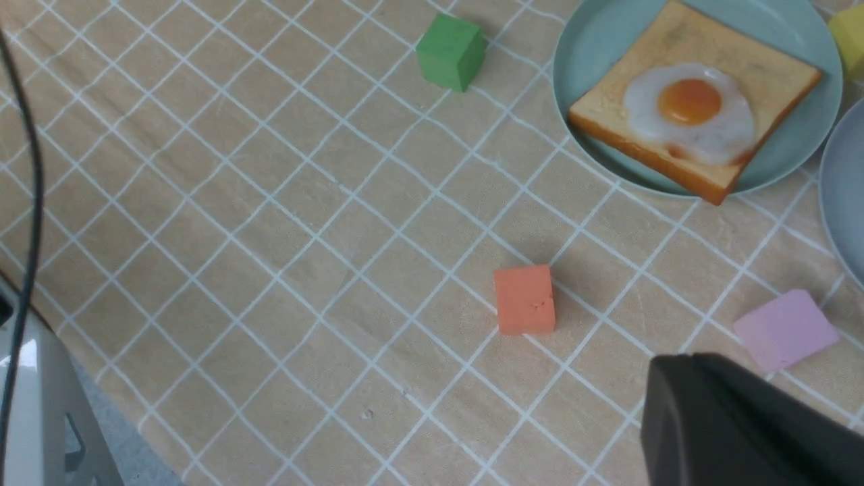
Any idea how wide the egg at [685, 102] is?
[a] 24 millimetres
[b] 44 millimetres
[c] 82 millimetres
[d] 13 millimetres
c

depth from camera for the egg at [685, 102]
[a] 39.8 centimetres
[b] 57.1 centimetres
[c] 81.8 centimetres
a

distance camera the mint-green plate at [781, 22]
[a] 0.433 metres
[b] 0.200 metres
a

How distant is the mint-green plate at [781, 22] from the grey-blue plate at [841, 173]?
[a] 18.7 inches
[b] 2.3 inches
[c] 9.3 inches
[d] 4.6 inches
d

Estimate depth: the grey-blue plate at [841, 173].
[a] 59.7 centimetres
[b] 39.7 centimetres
b

